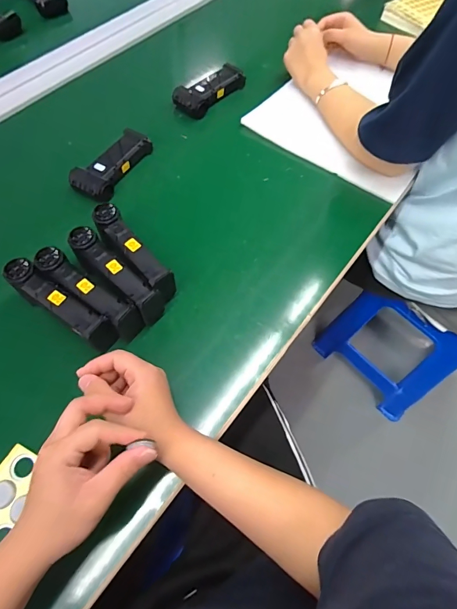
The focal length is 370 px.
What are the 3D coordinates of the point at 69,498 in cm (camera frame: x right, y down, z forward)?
(-13.4, 16.4, 30.7)

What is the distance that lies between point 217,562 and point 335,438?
76.0 centimetres

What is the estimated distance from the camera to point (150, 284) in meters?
0.470

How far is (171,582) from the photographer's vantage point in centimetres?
47.9

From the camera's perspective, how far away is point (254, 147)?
26.42 inches

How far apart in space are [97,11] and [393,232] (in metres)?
1.226

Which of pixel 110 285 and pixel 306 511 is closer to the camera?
pixel 306 511

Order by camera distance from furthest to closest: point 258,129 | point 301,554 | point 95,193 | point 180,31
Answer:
1. point 180,31
2. point 258,129
3. point 95,193
4. point 301,554

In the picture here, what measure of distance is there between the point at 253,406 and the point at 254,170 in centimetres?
40.8

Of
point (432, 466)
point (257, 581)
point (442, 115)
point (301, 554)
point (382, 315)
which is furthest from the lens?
point (382, 315)

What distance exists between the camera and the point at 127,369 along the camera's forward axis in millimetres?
403

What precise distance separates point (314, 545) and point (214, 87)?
2.535ft

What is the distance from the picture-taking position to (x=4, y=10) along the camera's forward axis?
0.834 meters

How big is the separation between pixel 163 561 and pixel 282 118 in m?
0.759

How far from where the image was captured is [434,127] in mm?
489

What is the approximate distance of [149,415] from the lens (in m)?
0.383

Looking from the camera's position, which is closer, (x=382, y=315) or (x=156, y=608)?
(x=156, y=608)

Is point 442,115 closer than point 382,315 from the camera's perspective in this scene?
Yes

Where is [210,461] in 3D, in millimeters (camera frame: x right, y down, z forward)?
(-18, 163, 379)

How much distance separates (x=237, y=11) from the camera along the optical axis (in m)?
2.099

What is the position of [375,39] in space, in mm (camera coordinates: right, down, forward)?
(296, -533, 733)

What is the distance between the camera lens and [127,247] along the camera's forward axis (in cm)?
49.3

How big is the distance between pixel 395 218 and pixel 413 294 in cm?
16.7
